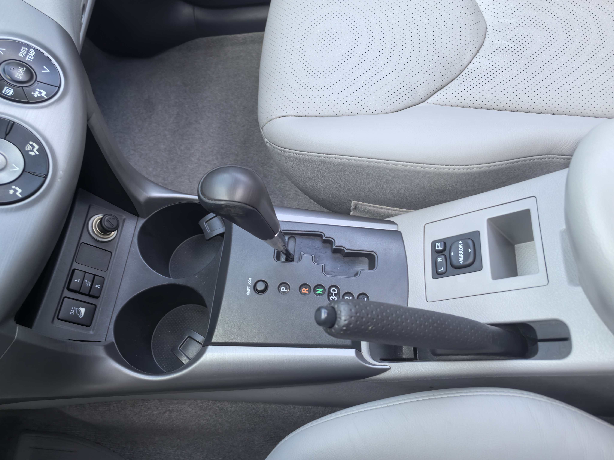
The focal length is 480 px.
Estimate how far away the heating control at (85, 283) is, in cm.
47.6
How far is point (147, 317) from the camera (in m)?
0.47
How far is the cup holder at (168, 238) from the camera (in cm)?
55.1
